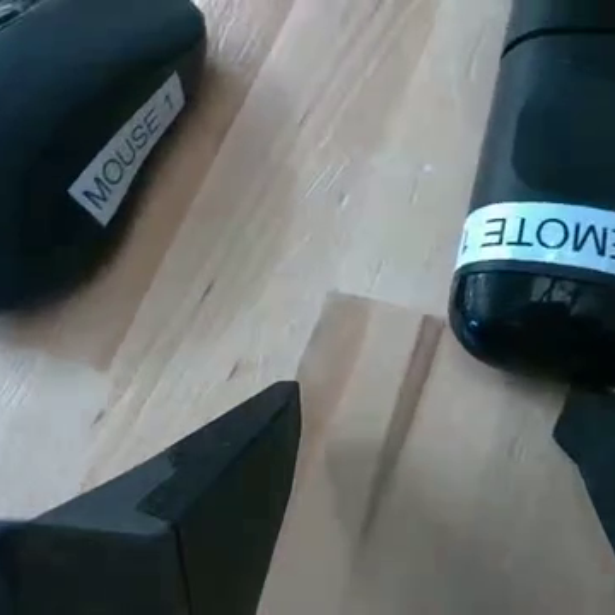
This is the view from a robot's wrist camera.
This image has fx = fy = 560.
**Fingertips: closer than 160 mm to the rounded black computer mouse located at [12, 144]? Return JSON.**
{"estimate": true}

